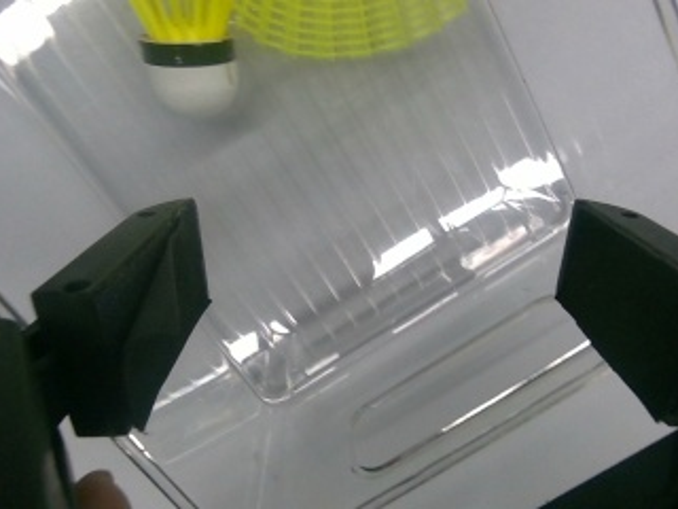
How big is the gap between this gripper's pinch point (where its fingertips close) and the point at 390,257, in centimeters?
7.7

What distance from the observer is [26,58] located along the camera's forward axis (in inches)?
6.08

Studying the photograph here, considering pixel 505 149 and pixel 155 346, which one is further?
pixel 505 149

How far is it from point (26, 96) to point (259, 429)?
152 millimetres

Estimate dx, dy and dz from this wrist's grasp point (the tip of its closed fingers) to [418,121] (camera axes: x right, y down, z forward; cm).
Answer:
(1.9, -4.5, 6.3)

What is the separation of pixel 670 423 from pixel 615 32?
0.152 metres

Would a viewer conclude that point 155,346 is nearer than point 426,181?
Yes

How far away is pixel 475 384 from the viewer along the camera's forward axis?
204 millimetres

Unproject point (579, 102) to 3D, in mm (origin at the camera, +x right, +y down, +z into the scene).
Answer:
(93, -59, 173)

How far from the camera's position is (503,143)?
175 mm

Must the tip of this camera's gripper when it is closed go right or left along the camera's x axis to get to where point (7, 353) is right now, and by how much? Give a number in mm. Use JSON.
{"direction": "left", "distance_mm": 55}

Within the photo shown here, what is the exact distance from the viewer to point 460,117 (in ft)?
0.561

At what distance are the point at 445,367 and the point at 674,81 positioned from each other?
0.148 m

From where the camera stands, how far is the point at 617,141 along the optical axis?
0.178m

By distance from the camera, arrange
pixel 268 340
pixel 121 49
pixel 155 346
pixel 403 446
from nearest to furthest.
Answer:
pixel 155 346, pixel 121 49, pixel 268 340, pixel 403 446

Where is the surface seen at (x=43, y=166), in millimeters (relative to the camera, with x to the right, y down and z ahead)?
(-102, -30, 164)

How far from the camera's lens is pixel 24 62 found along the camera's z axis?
15.5cm

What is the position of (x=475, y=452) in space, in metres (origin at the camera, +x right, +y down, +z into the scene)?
(0.065, 0.094, 0.214)

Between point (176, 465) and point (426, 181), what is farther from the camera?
point (176, 465)

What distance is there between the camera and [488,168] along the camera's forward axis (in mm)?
177

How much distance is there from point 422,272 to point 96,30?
14.3 cm

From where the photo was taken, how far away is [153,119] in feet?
0.533

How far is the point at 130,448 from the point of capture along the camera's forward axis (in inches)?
7.74

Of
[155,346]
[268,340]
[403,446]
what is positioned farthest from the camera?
[403,446]

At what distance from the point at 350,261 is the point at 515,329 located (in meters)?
0.080

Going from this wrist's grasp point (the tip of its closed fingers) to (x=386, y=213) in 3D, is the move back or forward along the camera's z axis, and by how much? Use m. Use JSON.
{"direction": "forward", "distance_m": 0.071}

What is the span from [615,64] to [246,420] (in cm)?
20.6
